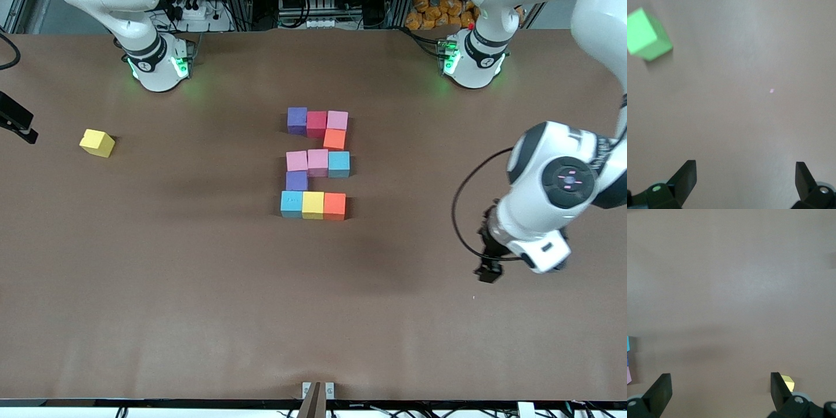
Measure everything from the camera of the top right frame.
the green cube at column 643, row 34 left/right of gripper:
left
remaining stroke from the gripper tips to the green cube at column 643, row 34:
16.3 centimeters
